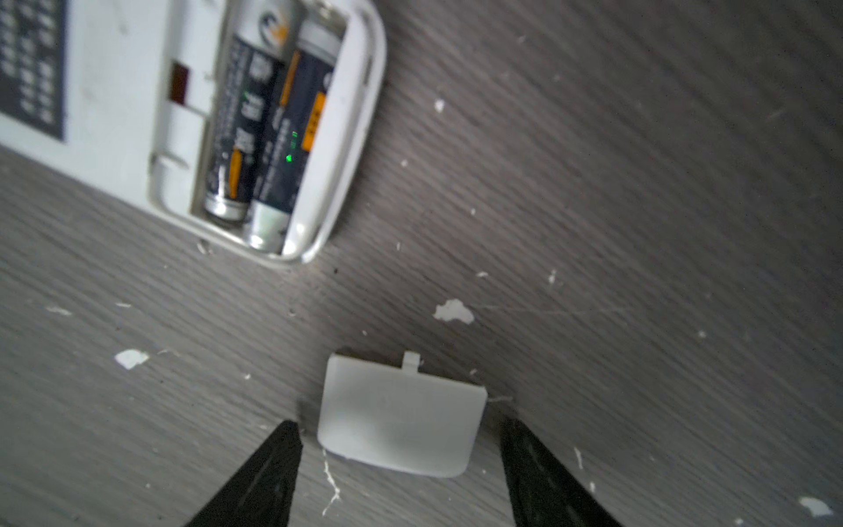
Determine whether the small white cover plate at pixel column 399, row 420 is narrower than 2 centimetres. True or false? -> false
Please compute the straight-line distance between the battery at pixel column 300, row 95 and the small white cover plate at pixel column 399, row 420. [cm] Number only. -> 8.6
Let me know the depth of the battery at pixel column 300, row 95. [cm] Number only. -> 5.8
